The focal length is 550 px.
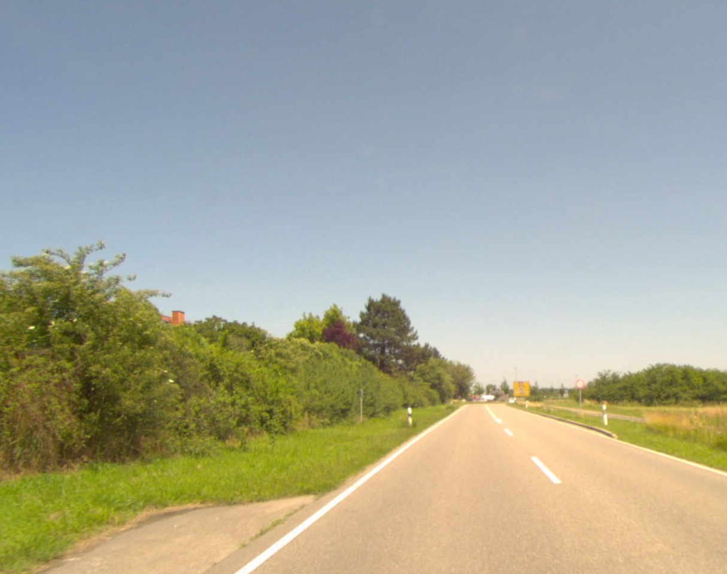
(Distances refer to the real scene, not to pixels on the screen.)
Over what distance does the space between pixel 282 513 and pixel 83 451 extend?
22.8ft

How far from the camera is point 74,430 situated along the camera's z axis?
12.2 m

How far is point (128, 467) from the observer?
526 inches

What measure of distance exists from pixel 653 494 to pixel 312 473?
20.6 feet

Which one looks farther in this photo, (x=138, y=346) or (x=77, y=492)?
(x=138, y=346)

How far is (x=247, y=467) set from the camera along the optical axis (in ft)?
41.6

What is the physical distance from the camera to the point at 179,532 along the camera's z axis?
715 cm

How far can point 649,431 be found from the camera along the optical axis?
66.2 ft

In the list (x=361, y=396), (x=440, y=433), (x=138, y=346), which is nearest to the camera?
(x=138, y=346)

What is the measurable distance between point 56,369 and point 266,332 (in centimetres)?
1900

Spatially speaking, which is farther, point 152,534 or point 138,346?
point 138,346

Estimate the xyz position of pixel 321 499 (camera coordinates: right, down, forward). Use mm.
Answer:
(-675, 3447, 8736)

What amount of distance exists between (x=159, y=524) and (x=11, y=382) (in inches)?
218

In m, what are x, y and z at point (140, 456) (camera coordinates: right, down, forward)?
(-5.39, 4.24, 14.30)

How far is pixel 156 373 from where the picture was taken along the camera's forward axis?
13.2 metres

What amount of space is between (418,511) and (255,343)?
971 inches

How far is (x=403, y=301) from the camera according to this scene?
209 feet

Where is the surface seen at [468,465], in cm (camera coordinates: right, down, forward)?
(249, 417, 1226)

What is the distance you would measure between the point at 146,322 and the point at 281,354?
1740cm

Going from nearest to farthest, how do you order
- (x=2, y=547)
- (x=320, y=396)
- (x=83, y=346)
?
(x=2, y=547)
(x=83, y=346)
(x=320, y=396)

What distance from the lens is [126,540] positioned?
22.5ft

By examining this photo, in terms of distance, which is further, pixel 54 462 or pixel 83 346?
pixel 83 346

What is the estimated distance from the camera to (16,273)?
48.0 ft
